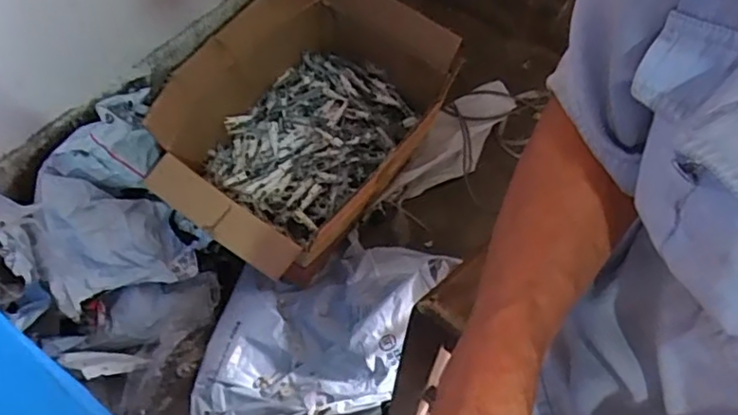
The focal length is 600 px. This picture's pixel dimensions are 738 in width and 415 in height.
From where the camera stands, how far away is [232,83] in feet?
3.343

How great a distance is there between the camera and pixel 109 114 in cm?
90.9

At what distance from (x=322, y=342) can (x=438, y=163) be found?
1.332ft

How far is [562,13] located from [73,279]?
103.3 cm

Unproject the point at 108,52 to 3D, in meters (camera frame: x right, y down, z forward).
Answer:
(-0.447, -0.266, 1.003)

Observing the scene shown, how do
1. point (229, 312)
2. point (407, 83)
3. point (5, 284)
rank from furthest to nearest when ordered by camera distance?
point (407, 83) → point (229, 312) → point (5, 284)

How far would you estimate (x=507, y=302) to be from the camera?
0.332 metres

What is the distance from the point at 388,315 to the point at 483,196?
35.0 centimetres

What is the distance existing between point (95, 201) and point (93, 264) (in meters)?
0.095

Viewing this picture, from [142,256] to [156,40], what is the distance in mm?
397

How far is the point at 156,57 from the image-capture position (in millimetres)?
966

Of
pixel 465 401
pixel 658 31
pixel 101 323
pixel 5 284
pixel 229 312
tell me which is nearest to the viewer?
pixel 658 31

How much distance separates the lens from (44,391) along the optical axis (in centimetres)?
34.4

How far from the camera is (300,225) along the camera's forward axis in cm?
100.4

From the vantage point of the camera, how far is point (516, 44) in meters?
1.278

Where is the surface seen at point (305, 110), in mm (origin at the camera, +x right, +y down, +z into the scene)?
(-116, -178, 1086)

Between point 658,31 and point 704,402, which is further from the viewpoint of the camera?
point 704,402

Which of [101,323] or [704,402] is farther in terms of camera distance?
[101,323]

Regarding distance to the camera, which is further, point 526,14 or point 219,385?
point 526,14

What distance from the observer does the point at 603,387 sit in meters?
0.387

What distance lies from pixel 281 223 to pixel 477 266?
1.450 feet

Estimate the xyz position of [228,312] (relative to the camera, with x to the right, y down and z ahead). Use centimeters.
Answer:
(-23.3, 17.3, 99.4)

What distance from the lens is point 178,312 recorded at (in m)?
0.942
